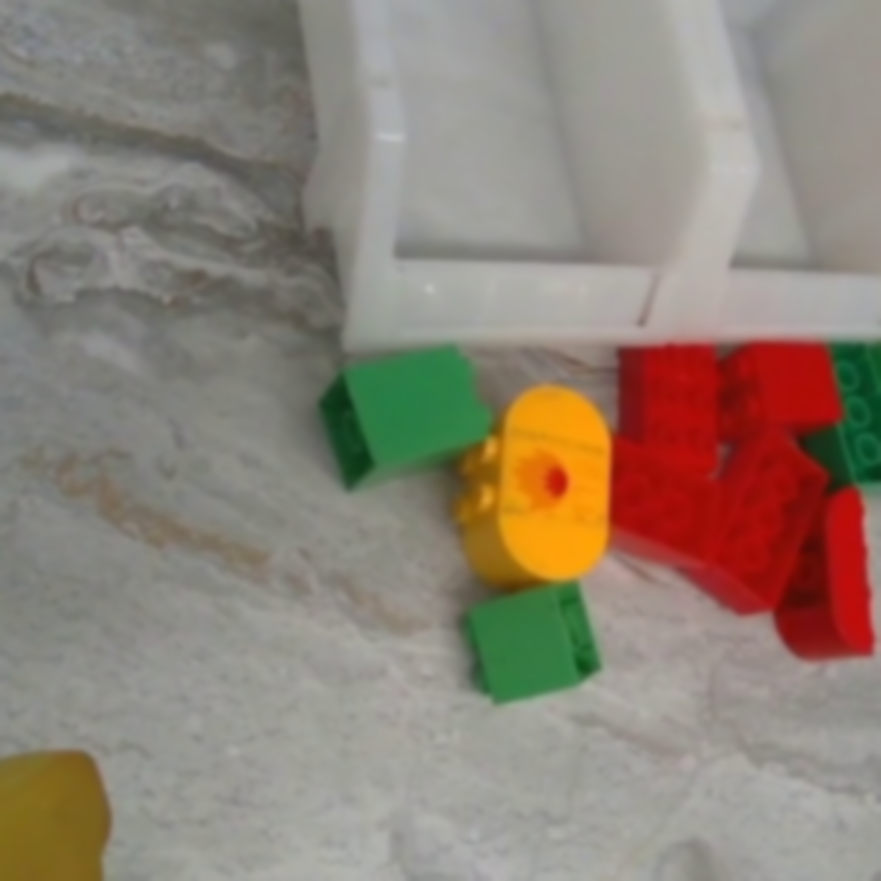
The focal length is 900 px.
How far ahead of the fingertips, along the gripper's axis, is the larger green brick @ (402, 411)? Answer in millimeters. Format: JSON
{"answer_mm": 178}
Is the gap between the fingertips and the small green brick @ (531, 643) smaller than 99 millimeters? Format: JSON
{"answer": false}
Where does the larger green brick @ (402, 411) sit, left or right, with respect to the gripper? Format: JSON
{"answer": "left"}
